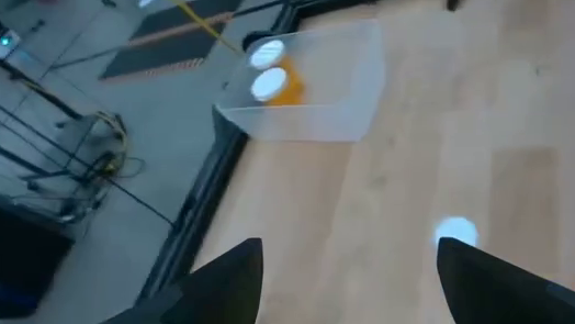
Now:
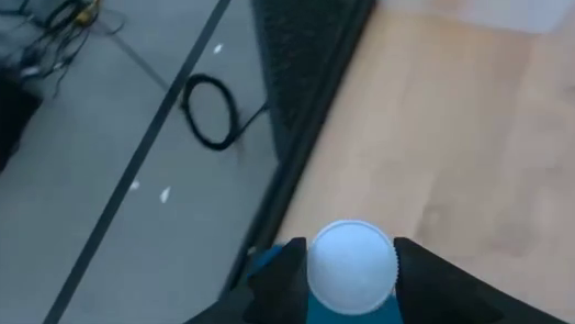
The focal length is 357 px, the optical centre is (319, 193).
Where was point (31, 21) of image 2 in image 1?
[69, 178]
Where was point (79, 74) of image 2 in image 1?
[105, 214]
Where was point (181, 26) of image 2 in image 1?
[188, 162]
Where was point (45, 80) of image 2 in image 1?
[79, 223]
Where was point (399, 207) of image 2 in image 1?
hidden
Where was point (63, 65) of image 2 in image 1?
[92, 209]
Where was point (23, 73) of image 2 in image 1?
[62, 220]
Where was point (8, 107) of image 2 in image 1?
[44, 252]
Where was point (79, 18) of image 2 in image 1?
[107, 168]
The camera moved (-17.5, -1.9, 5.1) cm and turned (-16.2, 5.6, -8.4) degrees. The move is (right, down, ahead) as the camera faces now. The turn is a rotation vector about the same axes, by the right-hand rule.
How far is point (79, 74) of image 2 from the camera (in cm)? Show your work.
Match in image 1: (105, 214)
Lens distortion: small
Corrected for the turn = (105, 214) rotated by (16.2, -5.6, 8.4) degrees = (52, 72)
Disparity in x = 52 - 79 = -27 px
Pixels from centre = 52 - 319 = -267 px
Depth = (focal length * move right - pixels from centre * move ahead) / disparity = (357 * (-17.5) - (-267) * 5.1) / (-27) = (-6247.5 - (-1361.7)) / (-27) = -4885.8 / (-27) = 181.0 cm
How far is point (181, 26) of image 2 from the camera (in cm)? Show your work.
Match in image 1: (188, 162)
Lens distortion: small
Corrected for the turn = (188, 162) rotated by (16.2, -5.6, 8.4) degrees = (149, 26)
Disparity in x = 149 - 181 = -32 px
Pixels from centre = 149 - 319 = -170 px
Depth = (focal length * move right - pixels from centre * move ahead) / disparity = (357 * (-17.5) - (-170) * 5.1) / (-32) = (-6247.5 - (-867)) / (-32) = -5380.5 / (-32) = 168.1 cm
